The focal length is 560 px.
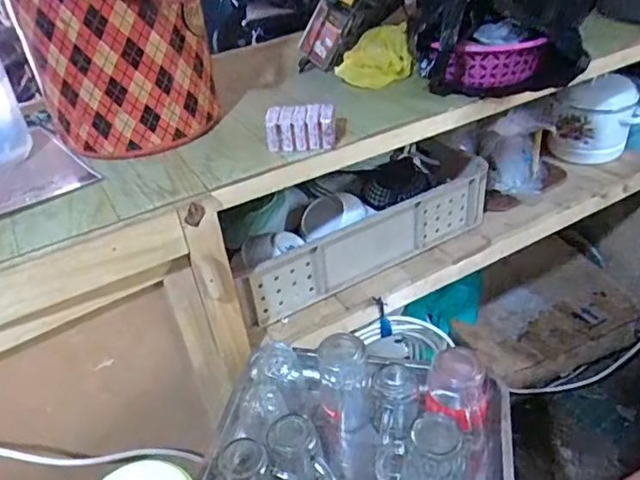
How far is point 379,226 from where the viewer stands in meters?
1.055

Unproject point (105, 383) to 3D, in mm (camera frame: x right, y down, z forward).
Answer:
(-331, 221, 860)

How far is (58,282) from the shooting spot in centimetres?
71.8

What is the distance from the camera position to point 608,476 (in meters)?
1.498

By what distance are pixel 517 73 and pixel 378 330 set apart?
1.754ft

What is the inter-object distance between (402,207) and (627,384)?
100.4cm

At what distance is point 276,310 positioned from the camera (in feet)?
3.312

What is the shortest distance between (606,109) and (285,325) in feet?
2.877

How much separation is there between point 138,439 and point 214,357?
0.182 m

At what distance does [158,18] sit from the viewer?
78.9 cm

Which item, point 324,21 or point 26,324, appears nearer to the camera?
point 26,324

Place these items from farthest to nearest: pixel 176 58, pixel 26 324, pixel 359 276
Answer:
pixel 359 276, pixel 176 58, pixel 26 324

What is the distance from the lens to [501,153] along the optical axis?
1.315m

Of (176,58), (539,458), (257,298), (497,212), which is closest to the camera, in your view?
(176,58)

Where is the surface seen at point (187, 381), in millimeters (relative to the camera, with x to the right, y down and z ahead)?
(-224, 239, 940)

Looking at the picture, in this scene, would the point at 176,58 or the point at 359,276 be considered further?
the point at 359,276

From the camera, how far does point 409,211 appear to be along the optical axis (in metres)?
1.060

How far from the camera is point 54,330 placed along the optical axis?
778 mm

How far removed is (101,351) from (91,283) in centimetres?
14.9

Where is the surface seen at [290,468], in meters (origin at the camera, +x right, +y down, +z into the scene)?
(-0.036, 0.281, 0.685)

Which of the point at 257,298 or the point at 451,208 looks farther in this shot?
the point at 451,208

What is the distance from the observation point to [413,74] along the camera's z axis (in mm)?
1042

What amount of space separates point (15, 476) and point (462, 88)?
960 millimetres
